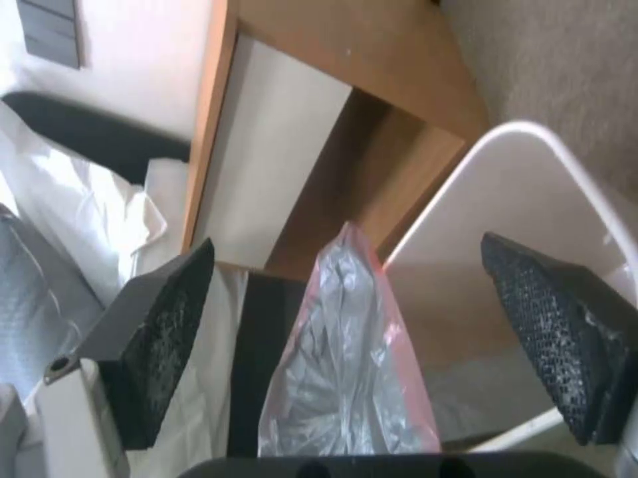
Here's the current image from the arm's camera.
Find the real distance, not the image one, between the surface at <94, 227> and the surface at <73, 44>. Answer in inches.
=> Around 11.2 inches.
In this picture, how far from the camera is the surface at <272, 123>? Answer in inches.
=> Around 17.1 inches.
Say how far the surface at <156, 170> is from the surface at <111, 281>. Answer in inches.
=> Around 8.7 inches.
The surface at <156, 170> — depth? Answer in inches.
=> Around 31.1 inches.
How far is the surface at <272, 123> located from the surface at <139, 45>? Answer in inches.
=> Around 17.2 inches.
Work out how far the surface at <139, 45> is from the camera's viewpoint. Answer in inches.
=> Around 26.5 inches.
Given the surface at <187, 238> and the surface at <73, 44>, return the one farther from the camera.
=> The surface at <73, 44>.
